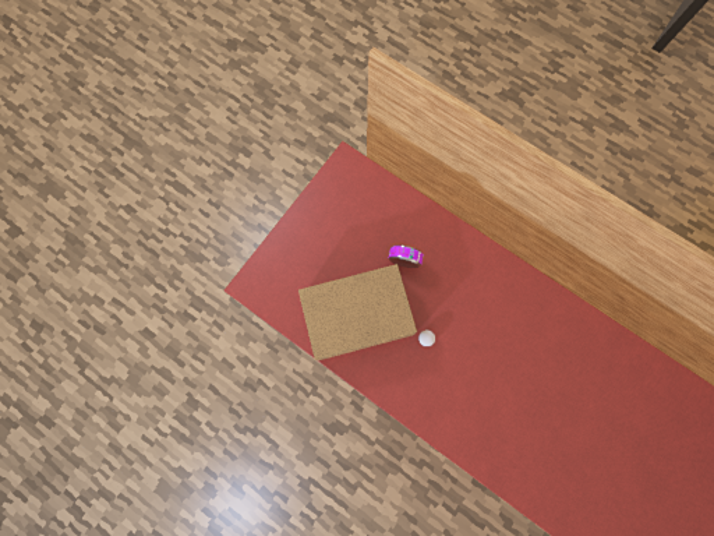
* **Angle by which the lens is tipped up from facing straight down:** 13°
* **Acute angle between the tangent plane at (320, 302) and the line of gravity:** 90°
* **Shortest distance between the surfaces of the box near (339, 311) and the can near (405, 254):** 1.8 cm
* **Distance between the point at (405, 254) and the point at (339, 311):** 21.4 cm
